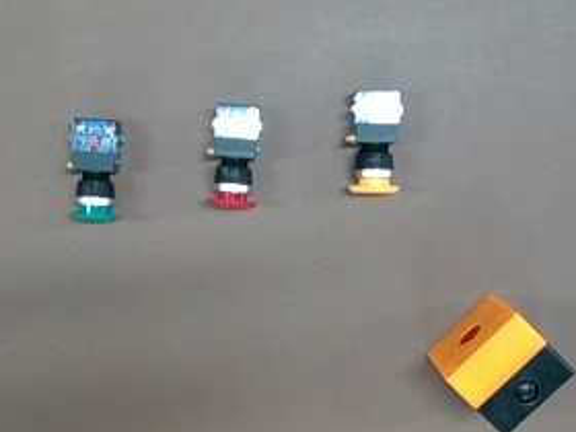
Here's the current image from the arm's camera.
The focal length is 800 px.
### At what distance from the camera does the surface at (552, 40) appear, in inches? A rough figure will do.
25in

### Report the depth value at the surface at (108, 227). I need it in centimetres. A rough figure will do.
64cm

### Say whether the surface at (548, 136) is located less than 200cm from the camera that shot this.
yes

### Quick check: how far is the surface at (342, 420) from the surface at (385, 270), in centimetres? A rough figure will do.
13cm

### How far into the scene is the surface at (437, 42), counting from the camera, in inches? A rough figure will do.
25in

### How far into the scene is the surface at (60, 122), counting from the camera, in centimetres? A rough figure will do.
63cm

